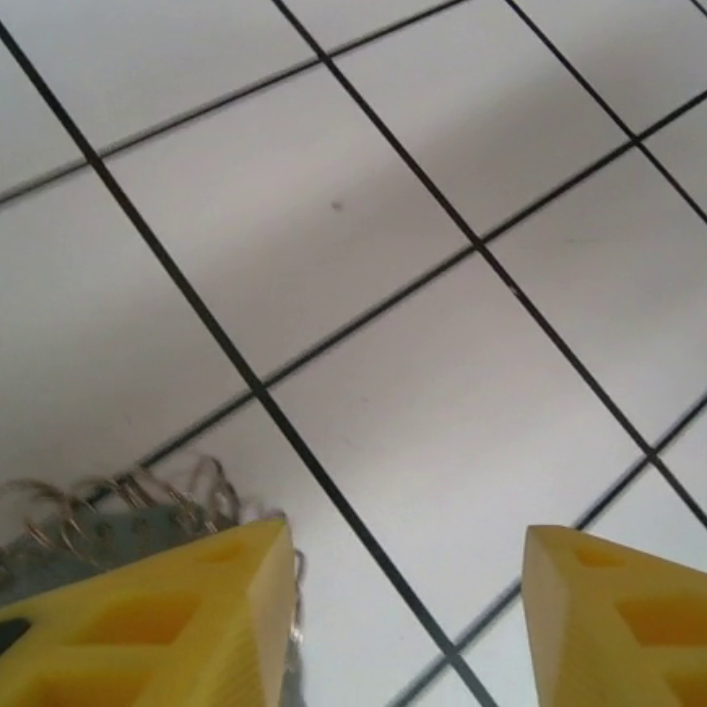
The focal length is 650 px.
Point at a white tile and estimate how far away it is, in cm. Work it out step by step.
Location: (464, 85)
Edge pixels: (416, 24), (552, 186)
Span in pixels = sqrt((552 - 416)^2 + (186 - 24)^2) = 212 px
Physical span ≈ 9.3 cm
Depth = focal length * physical span / span in pixels = 650 * 9.3 / 212 = 28.5 cm
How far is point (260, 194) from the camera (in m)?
0.233
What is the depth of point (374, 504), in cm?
20.3
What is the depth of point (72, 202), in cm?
21.4
